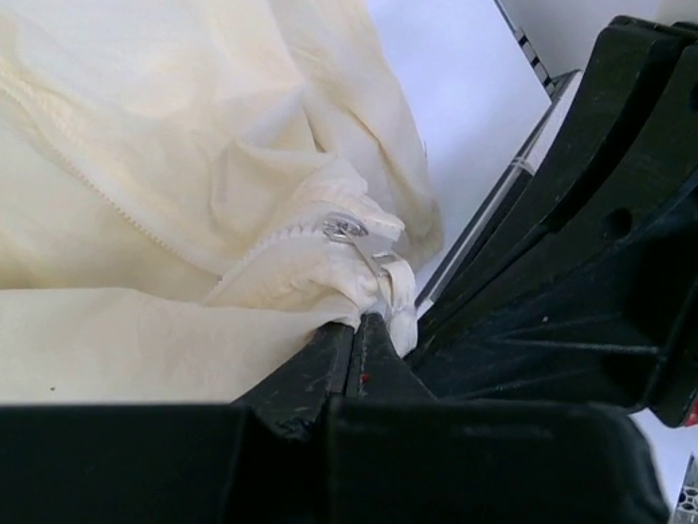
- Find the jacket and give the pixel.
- [110, 94]
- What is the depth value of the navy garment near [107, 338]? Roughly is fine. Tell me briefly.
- I'd need a view that shows the navy garment, and this one doesn't.
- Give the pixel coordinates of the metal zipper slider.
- [341, 226]
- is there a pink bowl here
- No.
